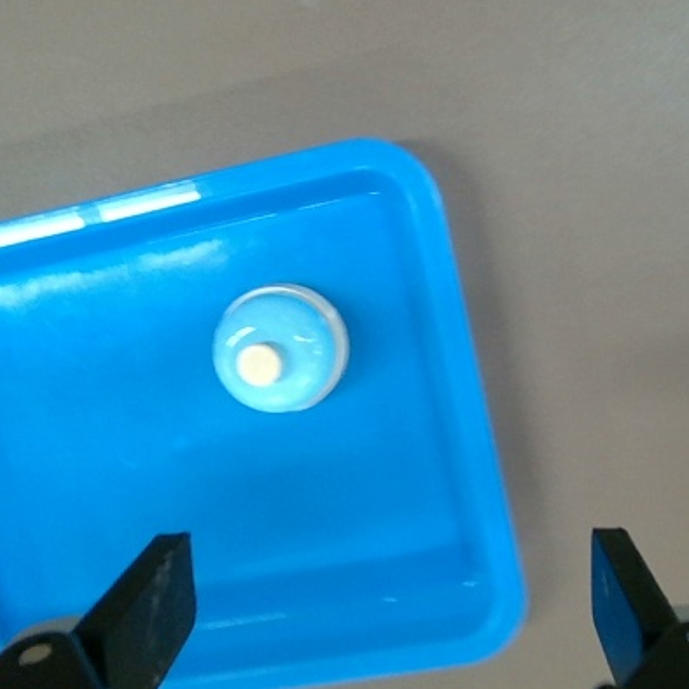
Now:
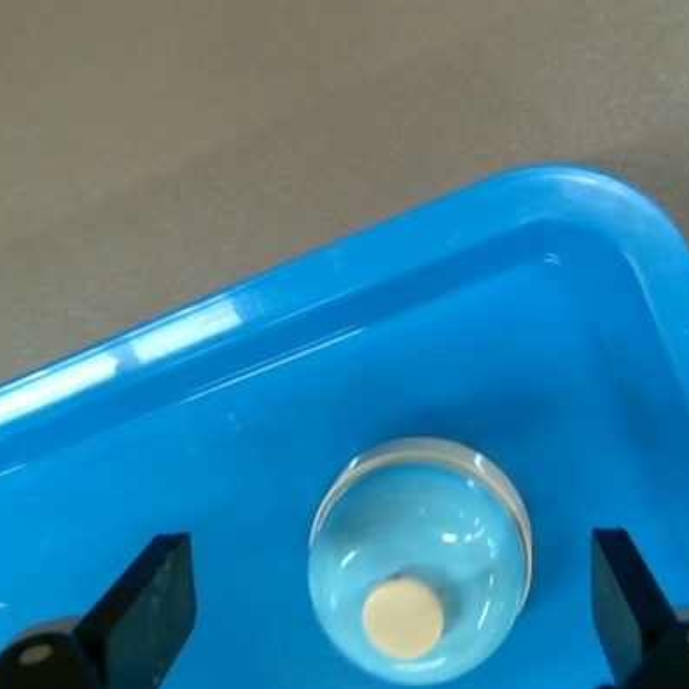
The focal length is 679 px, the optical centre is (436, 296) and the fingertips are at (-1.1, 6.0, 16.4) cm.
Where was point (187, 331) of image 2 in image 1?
[167, 198]
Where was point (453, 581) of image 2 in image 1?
[291, 357]
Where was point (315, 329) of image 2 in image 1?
[241, 210]
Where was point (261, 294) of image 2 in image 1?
[212, 183]
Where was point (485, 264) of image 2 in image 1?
[338, 190]
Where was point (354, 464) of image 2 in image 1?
[253, 290]
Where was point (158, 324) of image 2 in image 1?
[149, 191]
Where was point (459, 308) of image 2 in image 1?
[325, 214]
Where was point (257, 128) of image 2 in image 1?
[225, 86]
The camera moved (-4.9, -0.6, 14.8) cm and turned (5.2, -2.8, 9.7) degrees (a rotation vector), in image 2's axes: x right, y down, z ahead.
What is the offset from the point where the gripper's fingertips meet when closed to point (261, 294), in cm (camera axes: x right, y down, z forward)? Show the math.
Same point in image 1: (212, 183)
Lens distortion: small, but the parallax is too slight for a reliable depth
Depth ~ 17.0 cm
Right of the camera = (x - centre x) * depth / focal length = (261 - 436) * 17.0 / 679 = -4.4 cm
Down from the camera = (y - centre y) * depth / focal length = (294 - 296) * 17.0 / 679 = -0.1 cm
From the fingertips = (right, down, depth) - fingertips = (-4.4, -0.1, 17.0) - (-1.1, 6.0, 16.4) = (-3.3, -6.1, 0.6) cm
Is that point where the fingertips would close? no
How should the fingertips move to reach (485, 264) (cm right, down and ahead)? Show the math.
Same point in image 1: (338, 190)
Lens distortion: small
Without the rotation = (338, 190) rotated by (-5.2, 2.8, -9.7) degrees = (361, 268)
Shift in x = 361 - 485 = -124 px
Pixels from centre = 361 - 436 = -75 px
Depth = (focal length * move right - pixels from centre * move ahead) / shift = (679 * (-4.9) - (-75) * 14.8) / (-124) = (-3327.1 - (-1110)) / (-124) = -2217.1 / (-124) = 17.9 cm
Right of the camera = (x - centre x) * depth / focal length = (485 - 436) * 17.9 / 679 = 1.3 cm
Down from the camera = (y - centre y) * depth / focal length = (264 - 296) * 17.9 / 679 = -0.8 cm
From the fingertips = (right, down, depth) - fingertips = (1.3, -0.8, 17.9) - (-1.1, 6.0, 16.4) = (2.4, -6.8, 1.5) cm
Is that point where the fingertips would close? no
